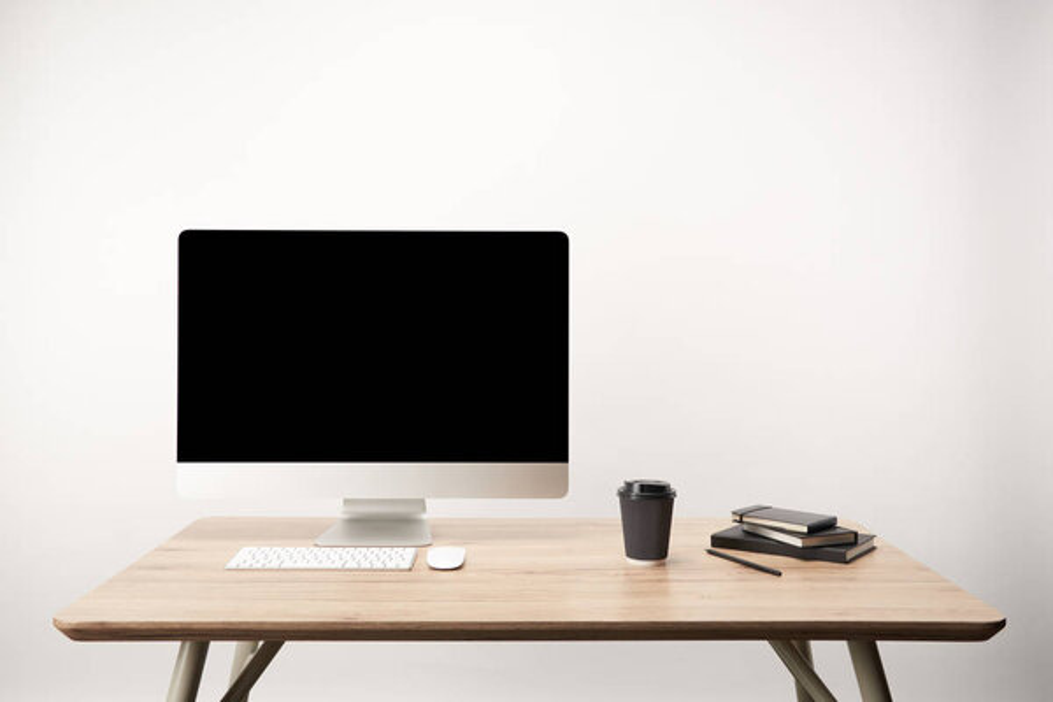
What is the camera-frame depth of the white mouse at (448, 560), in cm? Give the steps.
Edges: (425, 558), (466, 558)
Physical size parallel to the image plane ≈ 6.6 cm
Size in the image = 466 − 425 = 41 px
Focal length ≈ 830 px
Distance = focal length × physical size ÷ size in the image = 830 × 6.6 ÷ 41 = 133.6 cm
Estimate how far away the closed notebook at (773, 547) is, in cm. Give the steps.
Edges: (709, 540), (873, 550)
Physical size parallel to the image plane ≈ 28.6 cm
Size in the image = √((873 − 709)² + (550 − 540)²) = 164 px
Distance = focal length × physical size ÷ size in the image = 830 × 28.6 ÷ 164 = 144.7 cm
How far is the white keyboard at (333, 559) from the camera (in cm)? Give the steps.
Edges: (232, 558), (416, 558)
Physical size parallel to the image plane ≈ 30.3 cm
Size in the image = 416 − 232 = 184 px
Distance = focal length × physical size ÷ size in the image = 830 × 30.3 ÷ 184 = 136.7 cm
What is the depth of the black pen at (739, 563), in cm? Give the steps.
Edges: (705, 550), (782, 575)
Physical size parallel to the image plane ≈ 13.2 cm
Size in the image = √((782 − 705)² + (575 − 550)²) = 81 px
Distance = focal length × physical size ÷ size in the image = 830 × 13.2 ÷ 81 = 135.3 cm
